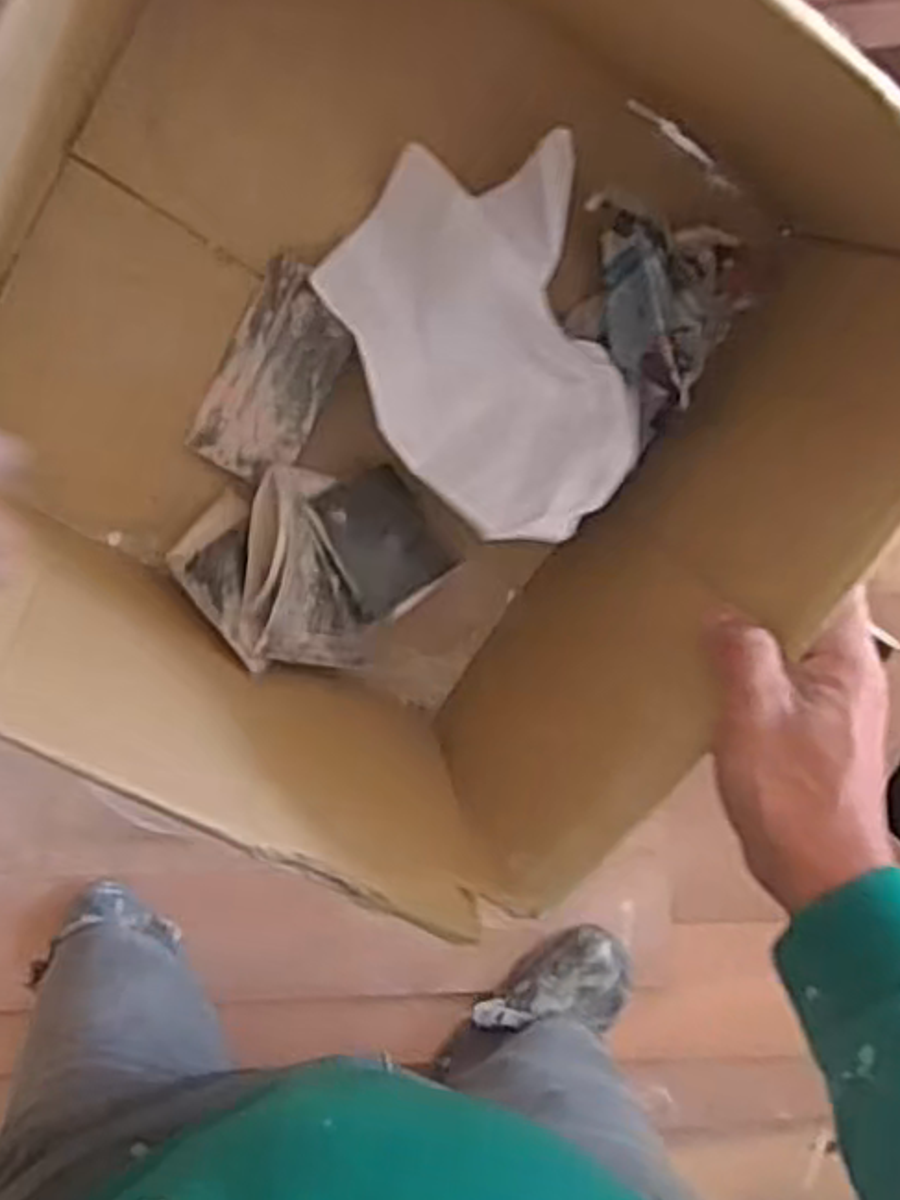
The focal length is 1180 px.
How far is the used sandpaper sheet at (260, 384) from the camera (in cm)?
61.6
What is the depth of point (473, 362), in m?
0.54
